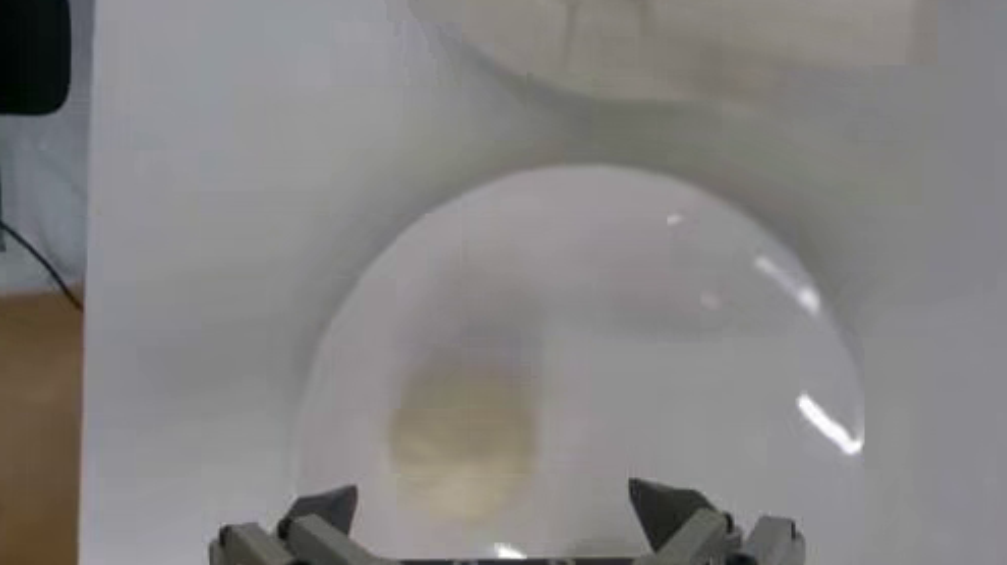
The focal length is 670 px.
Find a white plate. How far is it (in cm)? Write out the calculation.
Location: (586, 340)
Edges: (323, 340), (860, 403)
Size in pixels = sqrt((860 - 323)**2 + (403 - 340)**2) = 541 px
Actual size ~ 30.2 cm
Depth = focal length * actual size / size in pixels = 670 * 30.2 / 541 = 37.4 cm
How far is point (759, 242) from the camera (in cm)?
37.0
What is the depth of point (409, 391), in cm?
36.1
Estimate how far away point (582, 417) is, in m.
0.38
